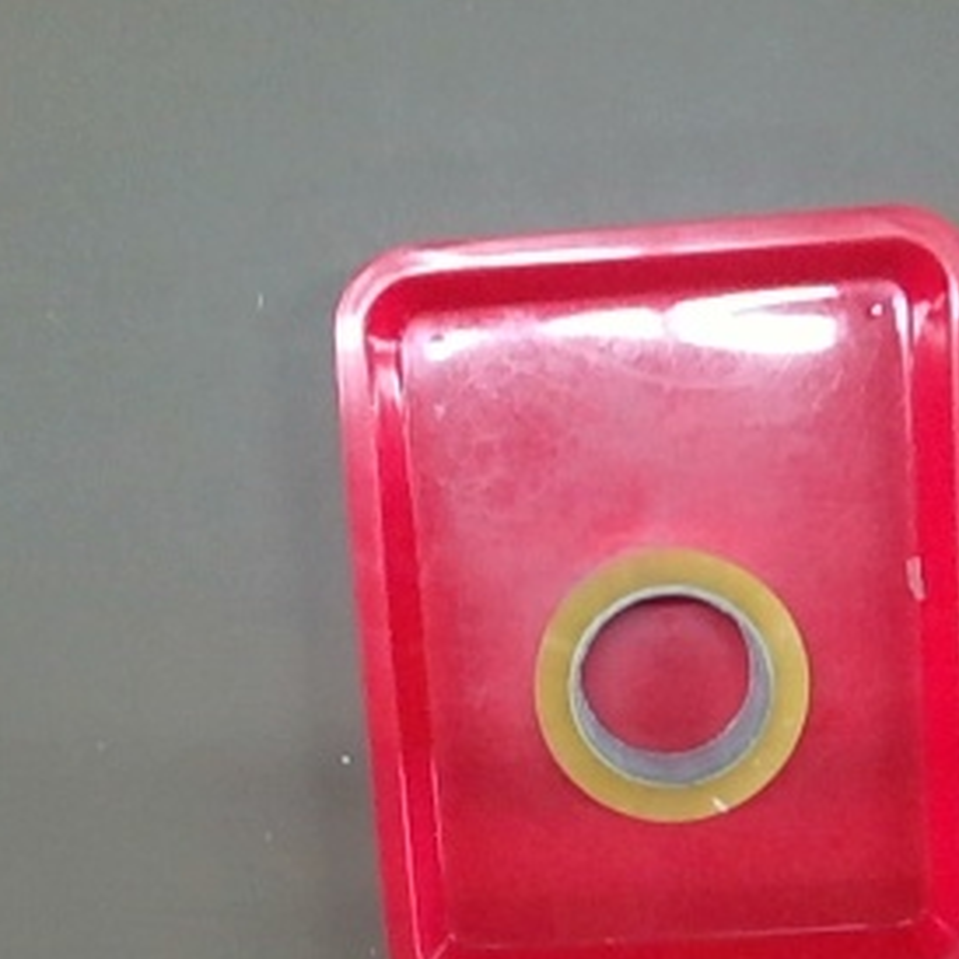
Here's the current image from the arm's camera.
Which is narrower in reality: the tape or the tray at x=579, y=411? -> tape
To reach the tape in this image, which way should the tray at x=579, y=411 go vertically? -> down
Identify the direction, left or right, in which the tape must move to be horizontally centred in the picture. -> left
